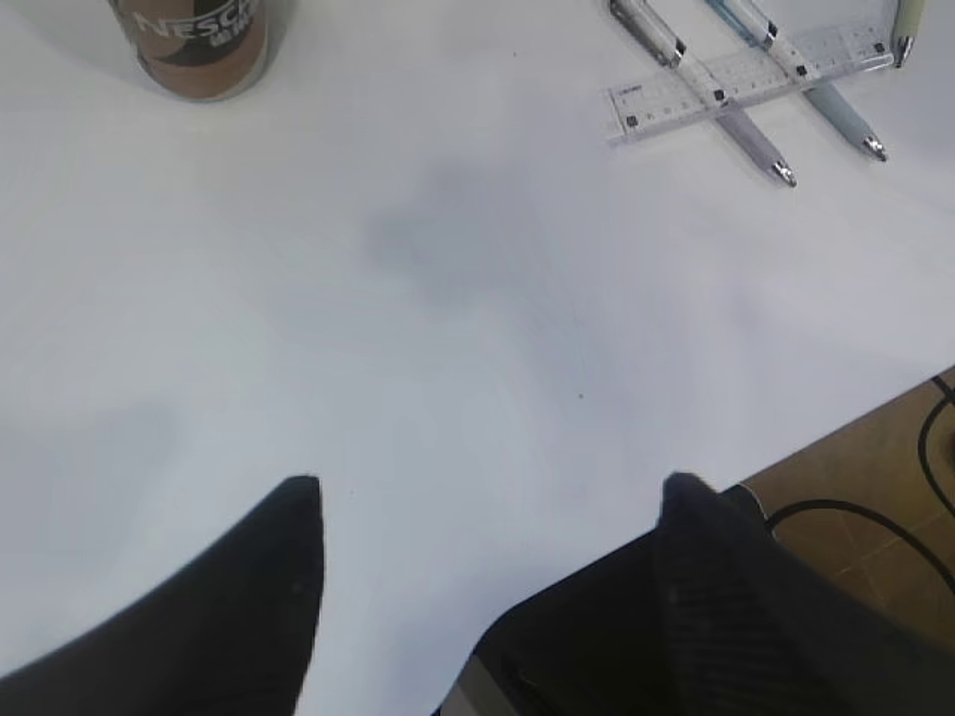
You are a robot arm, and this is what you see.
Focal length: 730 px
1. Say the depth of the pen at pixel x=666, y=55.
37.6 cm from the camera.
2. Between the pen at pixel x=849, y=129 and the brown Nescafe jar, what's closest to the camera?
Should be the brown Nescafe jar.
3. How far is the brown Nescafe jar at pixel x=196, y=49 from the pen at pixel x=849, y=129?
Somewhere around 32.3 cm.
